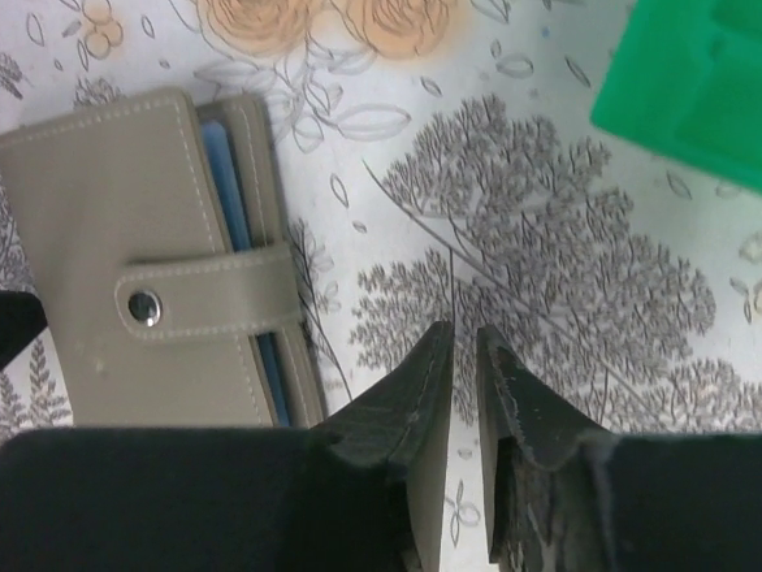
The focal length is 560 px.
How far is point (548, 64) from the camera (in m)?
0.137
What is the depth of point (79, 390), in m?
0.170
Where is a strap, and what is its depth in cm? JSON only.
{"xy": [225, 295], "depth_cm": 14.3}
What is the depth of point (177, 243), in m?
0.145
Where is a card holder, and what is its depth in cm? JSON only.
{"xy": [160, 302], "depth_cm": 14.6}
